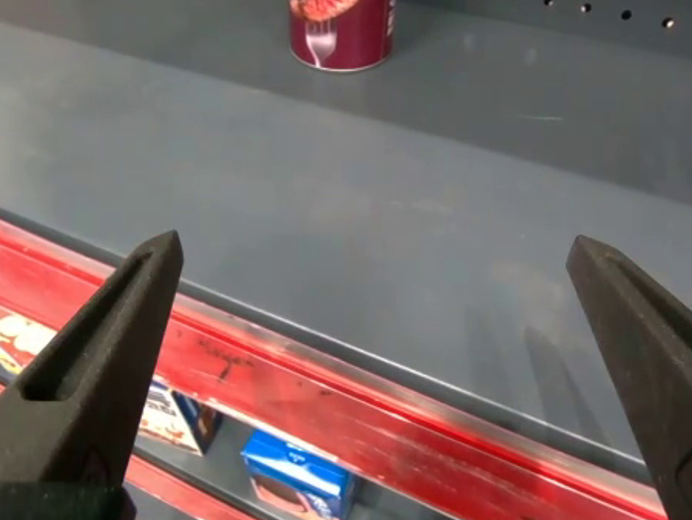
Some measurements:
the can at pixel [342, 22] range from camera: 0.266 meters
depth excess of the spot at [222, 477] over the red edge strip at pixel [315, 405]: 0.334 meters
sensor-to-spot at [341, 391] distance: 0.160 meters
more distant: the spot at [524, 173] or the spot at [537, 286]: the spot at [524, 173]
the spot at [526, 241] observed depth: 0.192 meters
the grey shelf at pixel [436, 189] depth (from camera): 0.210 meters
the spot at [10, 156] depth value: 0.225 meters
line length the grey shelf at pixel [436, 189] to the spot at [452, 87]: 0.074 meters
